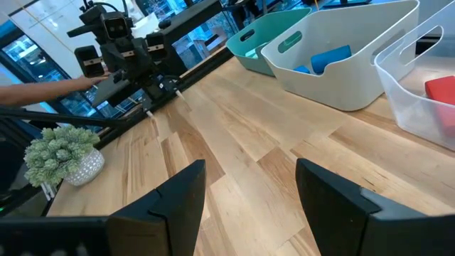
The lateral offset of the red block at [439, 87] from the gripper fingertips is 20.8 centimetres right.
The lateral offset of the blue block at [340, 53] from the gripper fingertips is 16.3 centimetres right.
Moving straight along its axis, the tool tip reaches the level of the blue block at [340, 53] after 29.5 centimetres.
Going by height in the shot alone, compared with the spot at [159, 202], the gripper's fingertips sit higher.
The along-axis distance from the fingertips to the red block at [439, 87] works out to 14.6 centimetres.
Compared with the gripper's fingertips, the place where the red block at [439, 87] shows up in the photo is higher.
